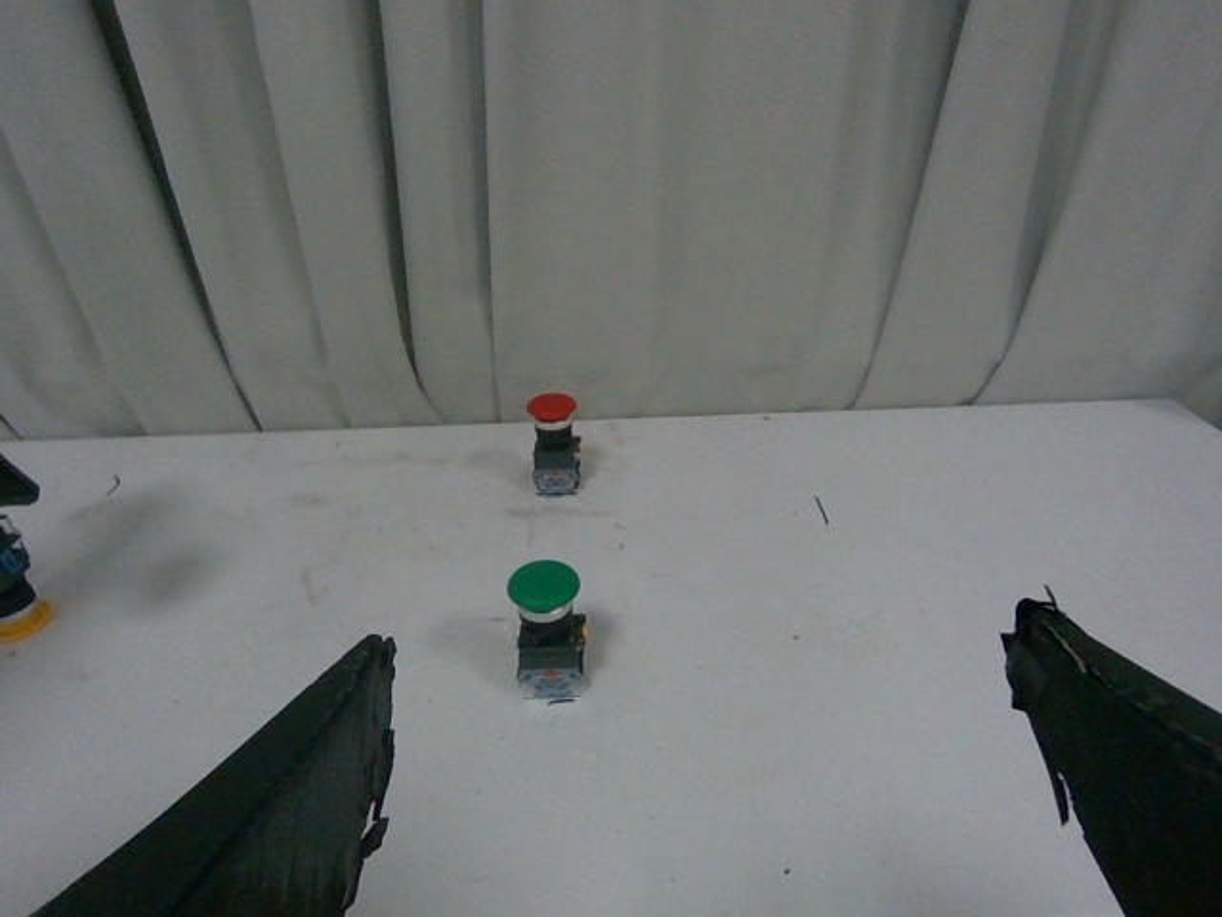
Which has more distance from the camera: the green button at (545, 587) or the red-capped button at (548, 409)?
The red-capped button is more distant.
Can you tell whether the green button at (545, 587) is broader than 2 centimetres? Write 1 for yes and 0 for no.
1
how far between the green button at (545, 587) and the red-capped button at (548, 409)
It's about 8.3 inches.
